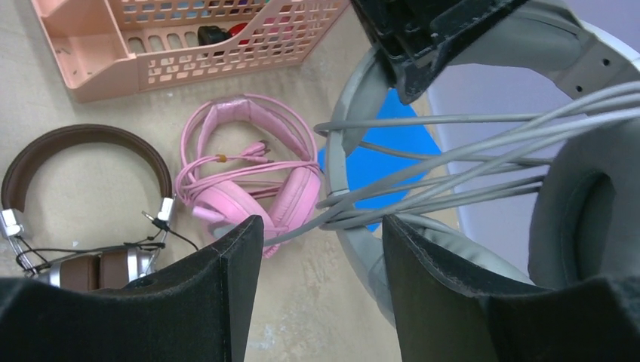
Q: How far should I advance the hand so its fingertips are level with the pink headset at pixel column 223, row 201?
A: about 12.4 centimetres
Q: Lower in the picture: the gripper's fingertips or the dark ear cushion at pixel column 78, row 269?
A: the dark ear cushion at pixel column 78, row 269
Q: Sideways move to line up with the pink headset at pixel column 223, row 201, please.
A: 10.8 centimetres left
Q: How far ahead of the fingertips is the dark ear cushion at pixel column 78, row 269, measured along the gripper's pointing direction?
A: about 4.7 centimetres
